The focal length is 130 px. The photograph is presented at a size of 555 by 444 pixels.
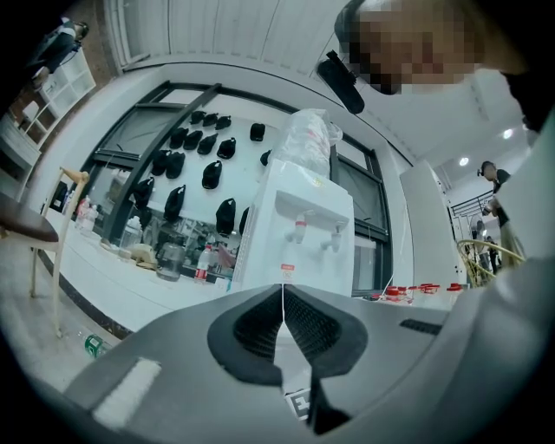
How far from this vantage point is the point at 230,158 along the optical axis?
104.3 cm

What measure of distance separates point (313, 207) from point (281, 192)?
0.10 metres

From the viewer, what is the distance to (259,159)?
3.682 feet

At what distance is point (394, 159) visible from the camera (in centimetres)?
145.7

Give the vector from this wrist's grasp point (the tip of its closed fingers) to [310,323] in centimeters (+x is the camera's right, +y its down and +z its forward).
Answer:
(1.3, 1.6, -3.5)

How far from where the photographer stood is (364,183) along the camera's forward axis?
4.751 feet

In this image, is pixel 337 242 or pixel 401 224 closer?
pixel 337 242

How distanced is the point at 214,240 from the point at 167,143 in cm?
100.9

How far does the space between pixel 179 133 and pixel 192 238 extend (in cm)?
96.1

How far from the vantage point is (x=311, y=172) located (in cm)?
35.4

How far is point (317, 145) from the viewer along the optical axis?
45.9cm

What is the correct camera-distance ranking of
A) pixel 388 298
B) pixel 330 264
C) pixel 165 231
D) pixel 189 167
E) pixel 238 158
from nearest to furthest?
pixel 330 264 → pixel 388 298 → pixel 165 231 → pixel 189 167 → pixel 238 158

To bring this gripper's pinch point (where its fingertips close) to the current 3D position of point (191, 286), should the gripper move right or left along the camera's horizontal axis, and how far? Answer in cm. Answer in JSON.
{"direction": "left", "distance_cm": 43.8}

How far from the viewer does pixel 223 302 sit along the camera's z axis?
77mm

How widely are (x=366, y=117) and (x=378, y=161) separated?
28.62 inches

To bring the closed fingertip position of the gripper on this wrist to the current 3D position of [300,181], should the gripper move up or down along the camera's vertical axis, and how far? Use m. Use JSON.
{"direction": "up", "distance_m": 0.154}

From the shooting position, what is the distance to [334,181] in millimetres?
1204

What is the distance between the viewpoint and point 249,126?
47.84 inches

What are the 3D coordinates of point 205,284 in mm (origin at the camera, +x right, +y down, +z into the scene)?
(-420, 365, 651)

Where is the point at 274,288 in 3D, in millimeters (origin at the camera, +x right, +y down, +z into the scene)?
(-4, 56, 100)

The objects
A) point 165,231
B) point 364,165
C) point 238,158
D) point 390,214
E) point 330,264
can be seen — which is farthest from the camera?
point 364,165

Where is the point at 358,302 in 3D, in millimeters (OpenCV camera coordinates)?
(52, 53, 69)

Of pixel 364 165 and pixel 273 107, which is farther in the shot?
pixel 364 165

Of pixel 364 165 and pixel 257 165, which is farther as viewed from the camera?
pixel 364 165

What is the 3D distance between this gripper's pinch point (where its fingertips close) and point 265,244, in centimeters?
15.1

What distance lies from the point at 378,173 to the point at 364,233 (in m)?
1.14

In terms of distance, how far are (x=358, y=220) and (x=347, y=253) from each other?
1031 mm
